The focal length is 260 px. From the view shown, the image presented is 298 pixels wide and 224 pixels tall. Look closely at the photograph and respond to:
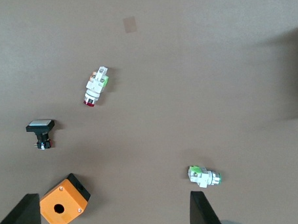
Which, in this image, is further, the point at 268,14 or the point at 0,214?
the point at 0,214

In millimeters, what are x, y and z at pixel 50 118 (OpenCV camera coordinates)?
(-213, 14, 537)

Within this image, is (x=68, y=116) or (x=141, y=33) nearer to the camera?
(x=141, y=33)

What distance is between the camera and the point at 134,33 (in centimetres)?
50.2

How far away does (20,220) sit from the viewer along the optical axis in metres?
0.121

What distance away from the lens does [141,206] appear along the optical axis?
57.5 cm

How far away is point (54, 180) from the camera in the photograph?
22.23 inches

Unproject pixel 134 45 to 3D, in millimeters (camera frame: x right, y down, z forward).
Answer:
(-29, -134, 507)

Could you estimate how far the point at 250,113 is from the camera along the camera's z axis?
53.3 centimetres

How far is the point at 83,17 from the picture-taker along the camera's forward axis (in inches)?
19.54

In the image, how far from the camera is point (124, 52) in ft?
1.670

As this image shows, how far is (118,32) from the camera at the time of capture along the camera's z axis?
1.646 ft

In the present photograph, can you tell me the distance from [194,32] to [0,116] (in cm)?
44.7

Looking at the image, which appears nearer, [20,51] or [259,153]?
[20,51]

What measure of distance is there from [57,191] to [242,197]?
1.281 ft

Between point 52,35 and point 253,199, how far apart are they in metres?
0.549

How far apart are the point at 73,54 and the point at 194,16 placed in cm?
25.5
